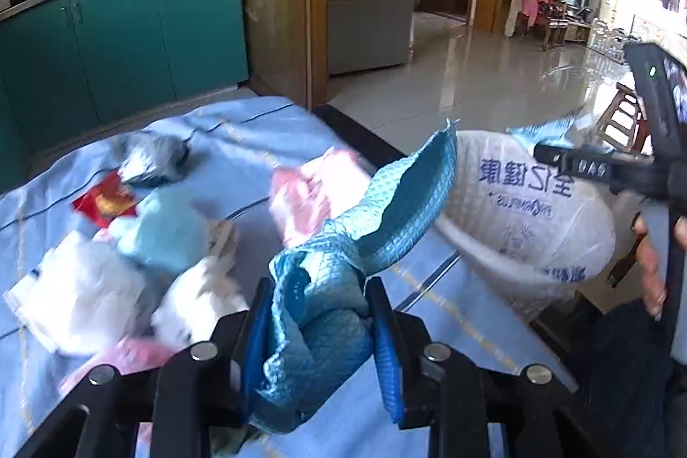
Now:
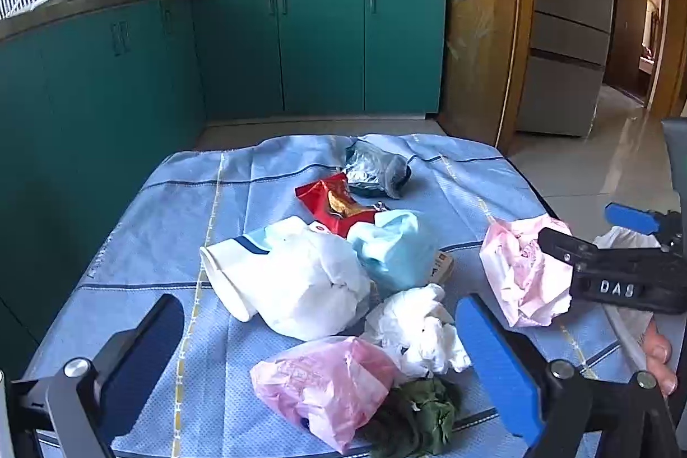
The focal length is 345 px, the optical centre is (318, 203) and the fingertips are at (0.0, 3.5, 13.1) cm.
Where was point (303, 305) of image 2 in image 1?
[76, 319]
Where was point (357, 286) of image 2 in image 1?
[127, 284]
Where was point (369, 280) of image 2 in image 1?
[141, 274]
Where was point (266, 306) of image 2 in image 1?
[54, 331]
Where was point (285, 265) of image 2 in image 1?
[53, 285]
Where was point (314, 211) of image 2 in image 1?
[95, 219]
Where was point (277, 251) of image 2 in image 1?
[47, 274]
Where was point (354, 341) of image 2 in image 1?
[125, 343]
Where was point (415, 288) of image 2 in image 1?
[190, 268]
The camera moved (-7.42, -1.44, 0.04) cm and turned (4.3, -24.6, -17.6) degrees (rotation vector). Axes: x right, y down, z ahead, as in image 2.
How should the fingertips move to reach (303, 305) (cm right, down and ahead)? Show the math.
In image 1: (76, 319)
Lens distortion: too large to triangulate
Depth ≈ 21.2 cm
Right of the camera ≈ -0.9 cm
Down from the camera ≈ 6.5 cm
From the fingertips = (right, down, depth) − fingertips = (-0.9, 6.5, 21.2) − (0.0, 3.5, 13.1) = (-0.9, 3.0, 8.1) cm
Between the fingers? no
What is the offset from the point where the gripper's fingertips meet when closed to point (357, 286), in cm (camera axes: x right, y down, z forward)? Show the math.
In image 1: (127, 284)
Lens distortion: too large to triangulate
Depth ≈ 23.2 cm
Right of the camera ≈ 2.7 cm
Down from the camera ≈ 5.8 cm
From the fingertips = (right, down, depth) − fingertips = (2.7, 5.8, 23.2) − (0.0, 3.5, 13.1) = (2.7, 2.3, 10.1) cm
Between the fingers? no
